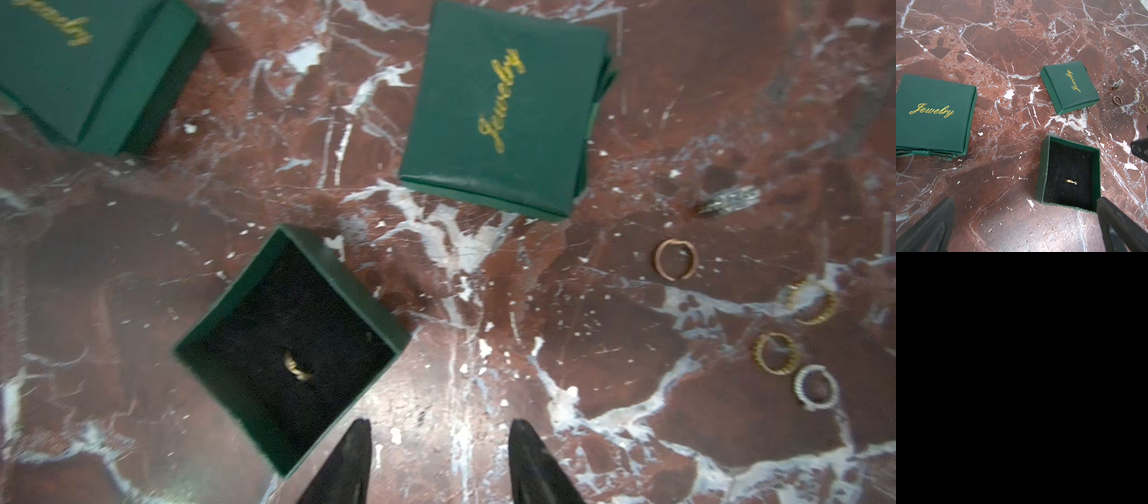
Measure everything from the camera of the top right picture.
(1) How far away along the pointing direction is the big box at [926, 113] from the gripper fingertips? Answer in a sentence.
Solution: That'd be 0.089m.
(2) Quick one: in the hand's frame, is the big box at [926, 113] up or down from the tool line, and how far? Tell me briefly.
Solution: Target offset 0.026m up.
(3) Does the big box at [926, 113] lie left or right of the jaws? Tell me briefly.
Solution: Looks like left.
